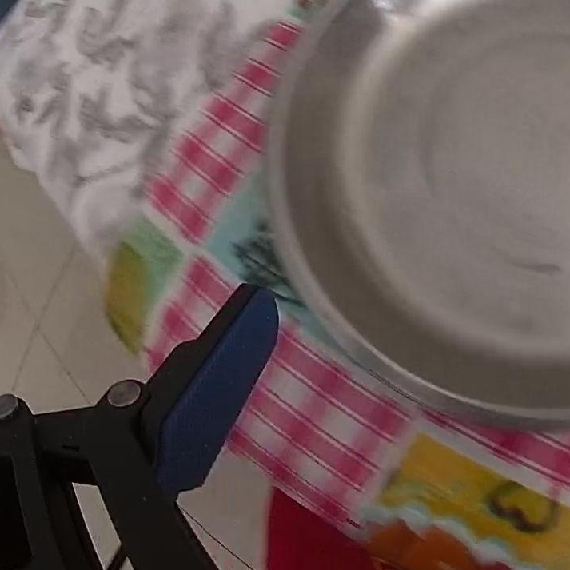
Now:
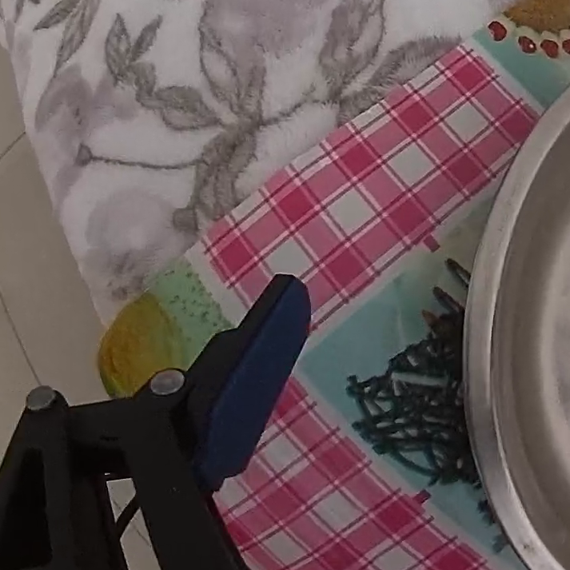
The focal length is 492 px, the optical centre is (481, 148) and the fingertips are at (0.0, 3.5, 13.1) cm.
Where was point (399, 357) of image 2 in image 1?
[263, 223]
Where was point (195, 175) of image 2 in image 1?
[140, 162]
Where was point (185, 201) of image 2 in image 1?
[136, 180]
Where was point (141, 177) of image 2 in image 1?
[112, 177]
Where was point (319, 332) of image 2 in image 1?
[215, 223]
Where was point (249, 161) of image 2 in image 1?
[167, 140]
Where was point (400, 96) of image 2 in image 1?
[244, 67]
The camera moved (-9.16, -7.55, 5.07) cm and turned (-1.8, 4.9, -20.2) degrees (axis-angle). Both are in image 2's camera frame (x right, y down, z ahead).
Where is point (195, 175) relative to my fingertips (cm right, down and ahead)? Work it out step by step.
Match in image 1: (140, 162)
Lens distortion: too large to triangulate
Depth by eye ≈ 15.0 cm
Right of the camera ≈ -10.0 cm
Down from the camera ≈ 0.9 cm
From the fingertips = (right, down, depth) - fingertips = (-10.0, 0.9, 15.0) - (0.0, 3.5, 13.1) = (-10.0, -2.6, 1.9) cm
Would the fingertips close on that exact spot? no
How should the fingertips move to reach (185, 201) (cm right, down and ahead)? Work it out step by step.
Match in image 1: (136, 180)
Lens distortion: too large to triangulate
Depth by eye ≈ 14.6 cm
Right of the camera ≈ -10.2 cm
Down from the camera ≈ 1.8 cm
From the fingertips = (right, down, depth) - fingertips = (-10.2, 1.8, 14.6) - (0.0, 3.5, 13.1) = (-10.2, -1.7, 1.5) cm
Would the fingertips close on that exact spot? no
